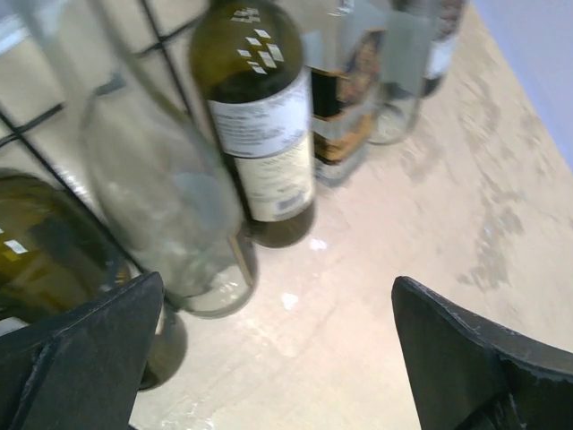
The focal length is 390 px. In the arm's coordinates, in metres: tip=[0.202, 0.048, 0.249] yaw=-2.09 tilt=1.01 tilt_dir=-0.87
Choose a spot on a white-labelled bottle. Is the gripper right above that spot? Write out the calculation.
White-labelled bottle: pixel (260, 125)
Going straight down, the gripper lands at: (194, 265)
Offset right in the picture ~ 0.026 m
Offset up in the picture ~ 0.086 m
Picture right, in the arm's axes = (cos(yaw), sin(yaw)) = (cos(-2.09), sin(-2.09)) = (-0.496, -0.868)
Picture up, in the arm's axes = (-sin(yaw), cos(yaw)) = (0.868, -0.496)
Move = offset right * picture right + offset up * picture up = 0.026 * (-0.496, -0.868) + 0.086 * (0.868, -0.496) = (0.062, -0.065) m
Goal = tip + move = (0.202, 0.048) + (0.062, -0.065) = (0.264, -0.017) m
Distance to move = sqrt(0.062**2 + (-0.065)**2) = 0.090 m
Lined up (within 0.02 m)? 0.090 >= 0.02, so no
